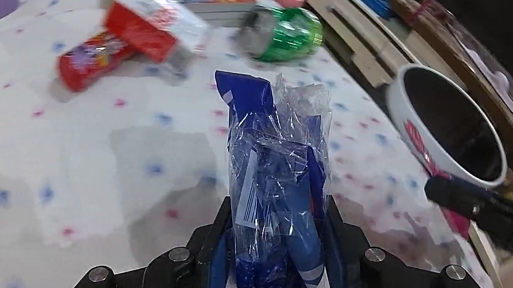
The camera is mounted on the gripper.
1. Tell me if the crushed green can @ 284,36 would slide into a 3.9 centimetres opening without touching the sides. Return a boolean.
False
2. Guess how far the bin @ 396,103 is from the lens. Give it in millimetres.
292 millimetres.
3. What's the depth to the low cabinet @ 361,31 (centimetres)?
114.0 centimetres.
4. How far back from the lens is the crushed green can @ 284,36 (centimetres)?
26.8 centimetres.
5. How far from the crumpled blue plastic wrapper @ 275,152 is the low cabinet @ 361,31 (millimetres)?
1202 millimetres.
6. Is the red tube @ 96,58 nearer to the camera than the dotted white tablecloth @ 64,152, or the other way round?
The dotted white tablecloth.
